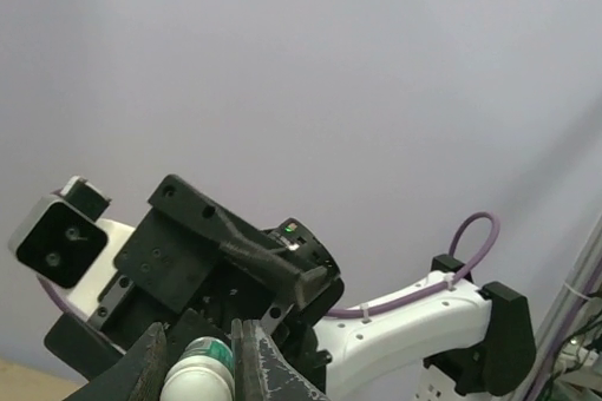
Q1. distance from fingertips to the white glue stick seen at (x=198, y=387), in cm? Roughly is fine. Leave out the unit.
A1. 3

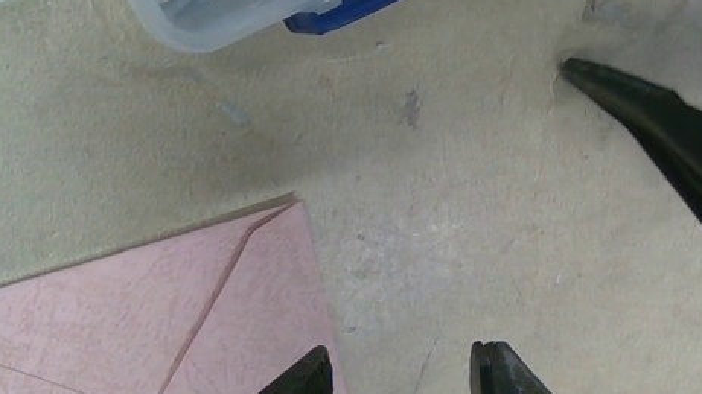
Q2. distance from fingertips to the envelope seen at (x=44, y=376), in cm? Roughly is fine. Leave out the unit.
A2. 10

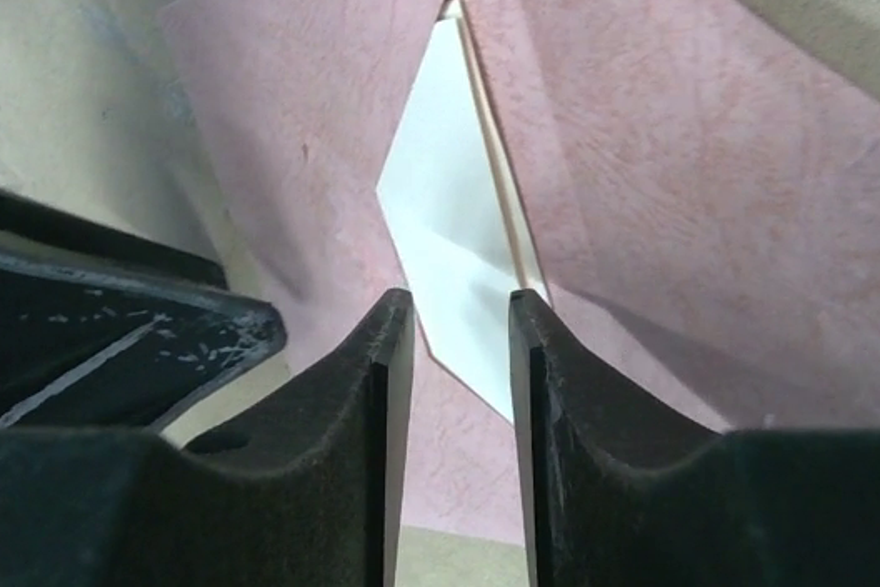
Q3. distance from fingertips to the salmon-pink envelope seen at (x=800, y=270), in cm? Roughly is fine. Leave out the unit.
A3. 7

